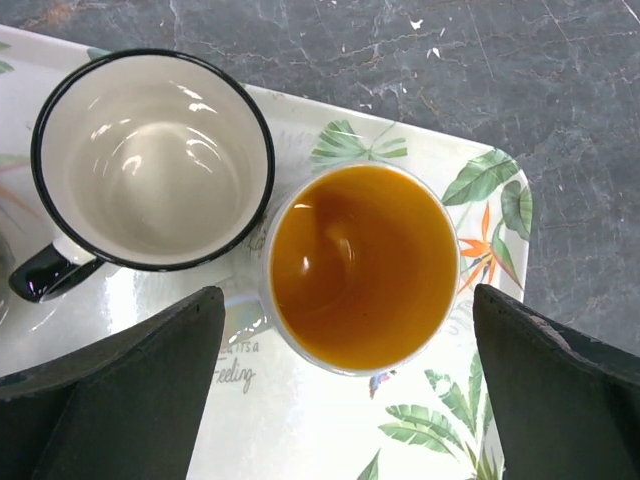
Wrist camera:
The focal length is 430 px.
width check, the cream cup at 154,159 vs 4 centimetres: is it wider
yes
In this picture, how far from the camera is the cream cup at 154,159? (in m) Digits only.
0.256
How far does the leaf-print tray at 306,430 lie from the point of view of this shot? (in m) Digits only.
0.291
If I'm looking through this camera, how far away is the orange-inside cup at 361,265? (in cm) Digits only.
27.5
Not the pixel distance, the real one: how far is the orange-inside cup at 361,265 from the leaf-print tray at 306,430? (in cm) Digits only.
11.9
